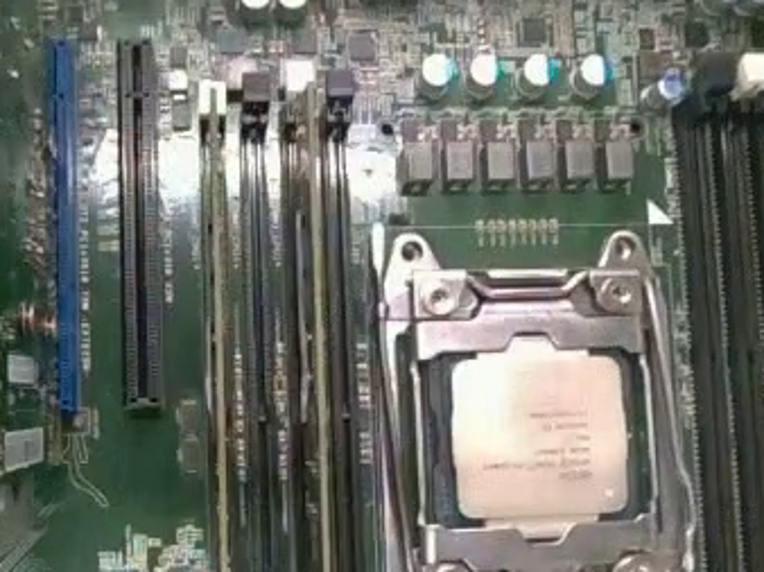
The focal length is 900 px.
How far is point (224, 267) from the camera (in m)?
0.222
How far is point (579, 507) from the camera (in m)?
0.218
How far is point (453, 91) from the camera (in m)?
0.232
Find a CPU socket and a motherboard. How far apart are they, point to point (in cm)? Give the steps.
CPU socket: pixel (530, 442), depth ≈ 21.8 cm
Motherboard: pixel (102, 299), depth ≈ 22.1 cm
Gap in the image plane ≈ 11.0 cm
Depth gap = 22.1 − 21.8 = 0.3 cm
Total distance = √(gap in the image plane² + depth gap²) = √(11.0² + 0.3²) = 11.0 cm
